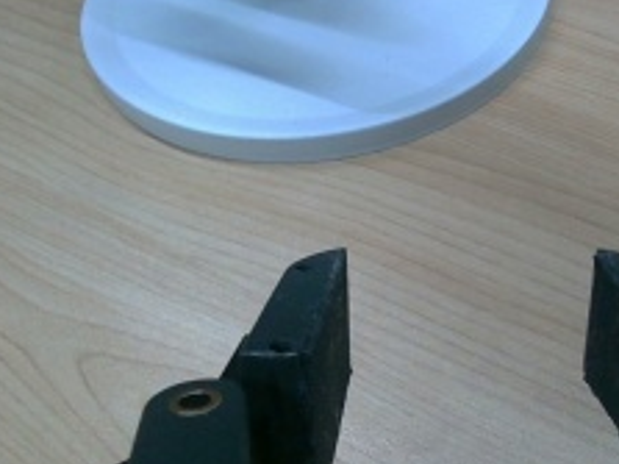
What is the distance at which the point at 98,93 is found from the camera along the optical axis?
0.272 m

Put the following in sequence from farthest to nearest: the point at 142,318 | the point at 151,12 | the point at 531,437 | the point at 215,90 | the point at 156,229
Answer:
the point at 151,12
the point at 215,90
the point at 156,229
the point at 142,318
the point at 531,437

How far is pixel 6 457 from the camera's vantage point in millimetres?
179

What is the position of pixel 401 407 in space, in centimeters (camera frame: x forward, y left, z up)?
(16.3, -2.5, -4.8)

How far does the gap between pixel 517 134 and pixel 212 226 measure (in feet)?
0.375

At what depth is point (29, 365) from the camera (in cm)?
19.7

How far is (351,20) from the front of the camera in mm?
257

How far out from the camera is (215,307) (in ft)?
0.643

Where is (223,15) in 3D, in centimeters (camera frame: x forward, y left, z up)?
(27.5, 3.5, 9.3)

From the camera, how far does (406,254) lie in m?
0.194

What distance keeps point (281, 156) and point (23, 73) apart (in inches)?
5.29

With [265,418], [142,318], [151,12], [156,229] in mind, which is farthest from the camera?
[151,12]

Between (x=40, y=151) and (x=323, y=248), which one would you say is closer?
(x=323, y=248)

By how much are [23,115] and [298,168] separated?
12.2cm

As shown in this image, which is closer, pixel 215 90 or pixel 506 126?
pixel 506 126

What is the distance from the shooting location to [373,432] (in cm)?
16.1

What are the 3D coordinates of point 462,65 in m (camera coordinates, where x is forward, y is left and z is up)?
(0.228, -0.059, 0.064)

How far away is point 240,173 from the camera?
0.751 feet

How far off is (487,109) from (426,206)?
2.06 inches

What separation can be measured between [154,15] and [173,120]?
0.072m

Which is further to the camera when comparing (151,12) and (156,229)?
(151,12)

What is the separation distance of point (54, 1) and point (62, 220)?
145mm

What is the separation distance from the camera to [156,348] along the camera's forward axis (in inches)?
7.51
